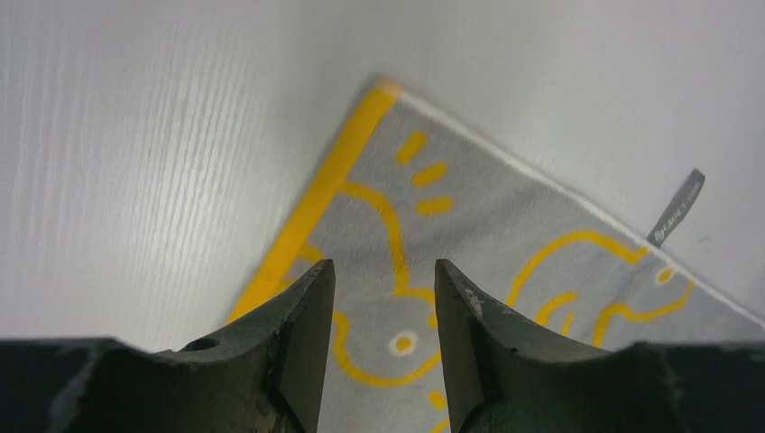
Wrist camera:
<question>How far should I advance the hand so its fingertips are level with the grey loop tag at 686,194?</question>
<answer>10.6 centimetres</answer>
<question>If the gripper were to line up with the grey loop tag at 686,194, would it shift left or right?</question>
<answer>right</answer>
